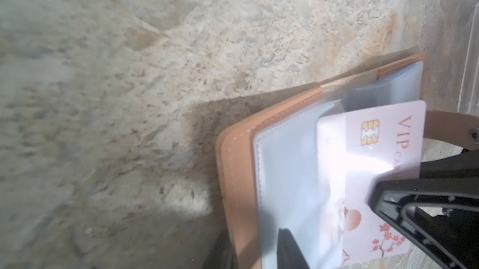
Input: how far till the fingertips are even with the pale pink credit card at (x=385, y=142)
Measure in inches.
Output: That'd be 1.5in.
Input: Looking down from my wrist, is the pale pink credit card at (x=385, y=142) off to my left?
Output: No
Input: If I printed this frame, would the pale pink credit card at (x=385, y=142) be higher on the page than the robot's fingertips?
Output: Yes.
